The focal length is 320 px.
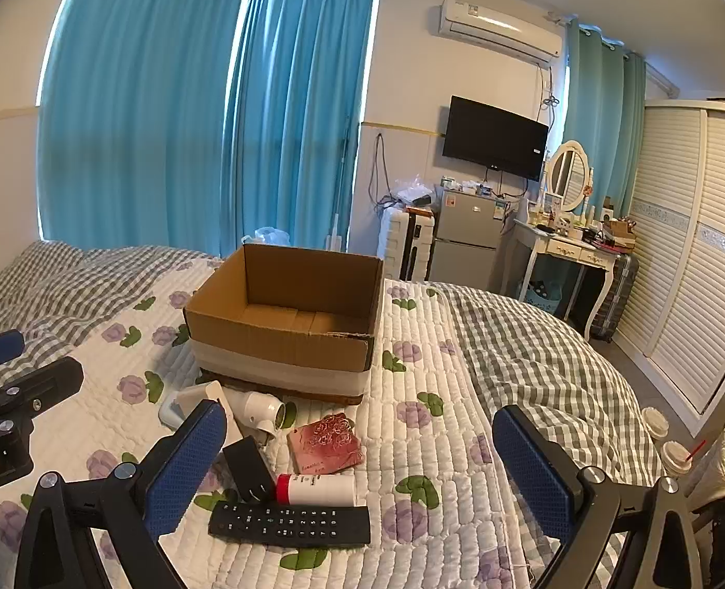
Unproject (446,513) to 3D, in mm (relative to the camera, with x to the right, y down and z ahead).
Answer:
(74, 188, 221)

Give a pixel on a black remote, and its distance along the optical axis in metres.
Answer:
[292, 523], 0.226 metres

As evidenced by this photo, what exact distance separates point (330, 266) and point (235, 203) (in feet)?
6.568

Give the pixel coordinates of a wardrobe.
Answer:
(698, 248)

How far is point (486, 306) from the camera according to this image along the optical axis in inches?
22.38

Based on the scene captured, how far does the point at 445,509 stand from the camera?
0.227 meters

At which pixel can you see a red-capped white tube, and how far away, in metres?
[317,489], 0.257 metres

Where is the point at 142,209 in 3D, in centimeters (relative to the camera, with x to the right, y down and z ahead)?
(-102.7, -41.4, 120.5)

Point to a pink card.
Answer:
(325,443)

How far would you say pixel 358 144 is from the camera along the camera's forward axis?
2002 mm

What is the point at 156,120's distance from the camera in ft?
3.680

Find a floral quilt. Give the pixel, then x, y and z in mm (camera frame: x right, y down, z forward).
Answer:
(429, 533), at (57, 201, 210)

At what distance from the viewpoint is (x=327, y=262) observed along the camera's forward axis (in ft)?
1.566

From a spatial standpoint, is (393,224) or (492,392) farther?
(393,224)

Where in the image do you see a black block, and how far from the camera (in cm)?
[247, 469], 26.5 cm

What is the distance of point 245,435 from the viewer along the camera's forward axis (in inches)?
12.81

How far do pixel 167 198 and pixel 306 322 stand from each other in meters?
1.409

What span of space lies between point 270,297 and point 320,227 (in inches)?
73.04

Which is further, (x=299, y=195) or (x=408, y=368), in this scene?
(x=299, y=195)

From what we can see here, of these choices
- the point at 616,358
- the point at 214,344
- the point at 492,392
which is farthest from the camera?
the point at 616,358

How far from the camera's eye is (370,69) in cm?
178.3

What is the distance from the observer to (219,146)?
1.866m

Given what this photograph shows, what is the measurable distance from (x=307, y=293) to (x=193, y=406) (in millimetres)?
258
